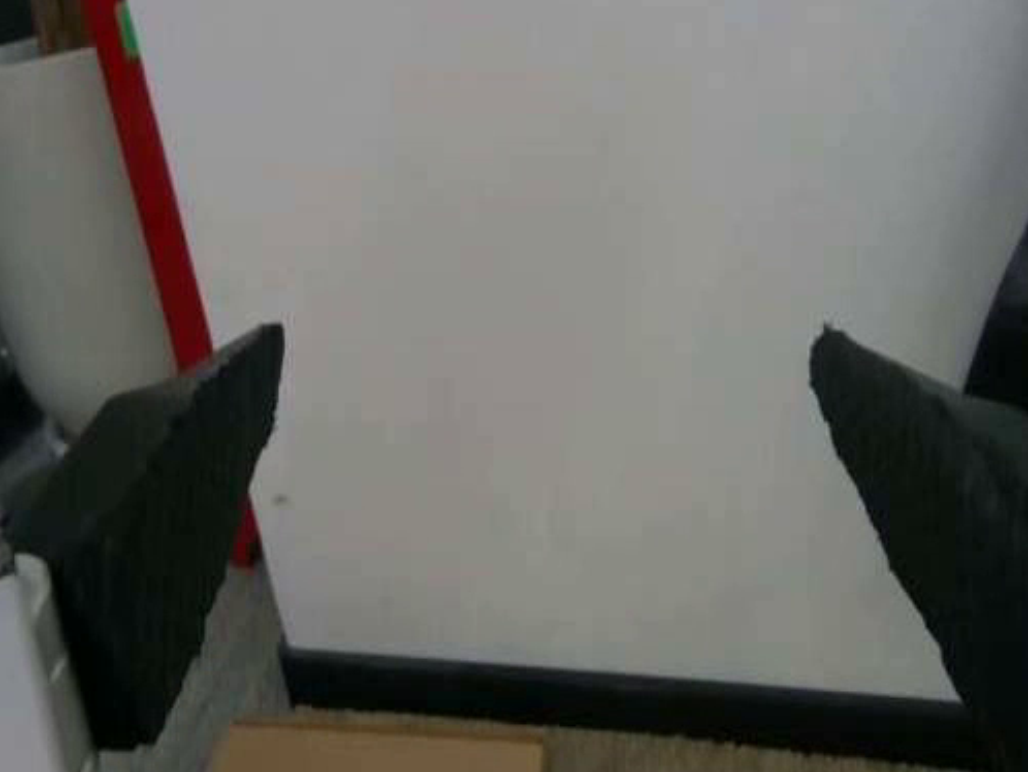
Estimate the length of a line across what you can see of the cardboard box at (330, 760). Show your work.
Physical size ≈ 29.5 cm
Edges: (208, 769), (541, 745)
Apparent size = √((541 - 208)² + (769 - 745)²) = 334 px
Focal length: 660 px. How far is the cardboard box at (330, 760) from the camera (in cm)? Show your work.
Distance = focal length × physical size / apparent size = 660 × 29.5 / 334 = 58.3 cm
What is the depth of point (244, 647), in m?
0.760
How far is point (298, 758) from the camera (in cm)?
57.1
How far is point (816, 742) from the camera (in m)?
0.566
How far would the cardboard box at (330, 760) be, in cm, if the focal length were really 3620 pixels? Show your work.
Distance = focal length × physical size / apparent size = 3620 × 29.5 / 334 = 319.7 cm
